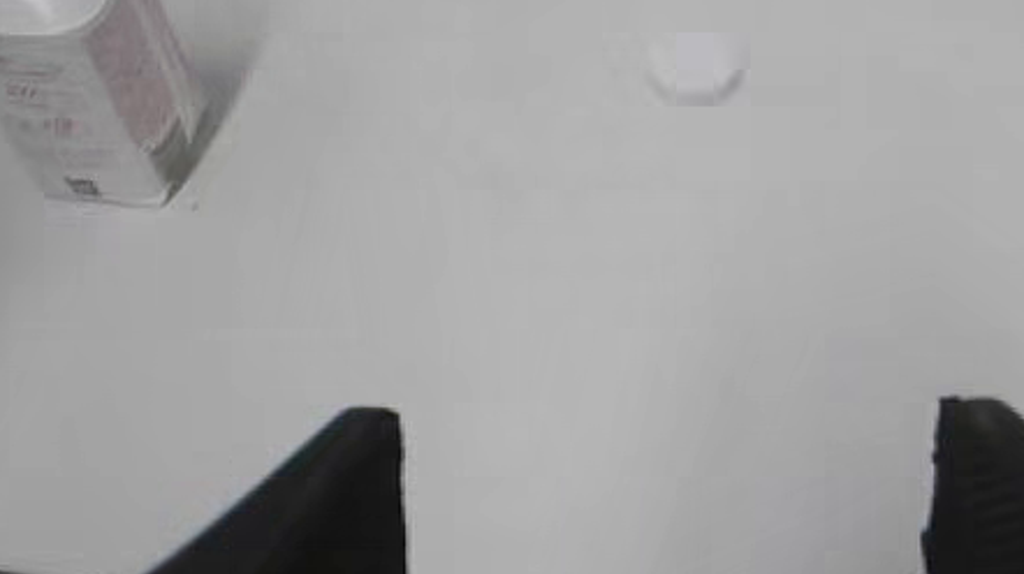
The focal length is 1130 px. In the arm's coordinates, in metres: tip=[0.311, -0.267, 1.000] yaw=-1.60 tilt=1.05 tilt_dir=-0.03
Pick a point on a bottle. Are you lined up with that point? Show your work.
Bottle: at (56, 26)
Going straight down, the gripper lands: below the picture
Gap right in the picture ≈ -0.198 m
Gap up in the picture ≈ 0.236 m
Picture right, in the arm's axes = (cos(yaw), sin(yaw)) = (cos(-1.60), sin(-1.60)) = (-0.029, -1.000)
Picture up, in the arm's axes = (-sin(yaw), cos(yaw)) = (1.000, -0.029)
Move = gap right × picture right + gap up × picture up = -0.198 × (-0.029, -1.000) + 0.236 × (1.000, -0.029) = (0.242, 0.191) m
Target = tip + move = (0.311, -0.267) + (0.242, 0.191) = (0.553, -0.076) m
Distance to move = √(0.242² + 0.191²) = 0.308 m
Lined up (within 0.02 m)? 0.308 ≥ 0.02, so no
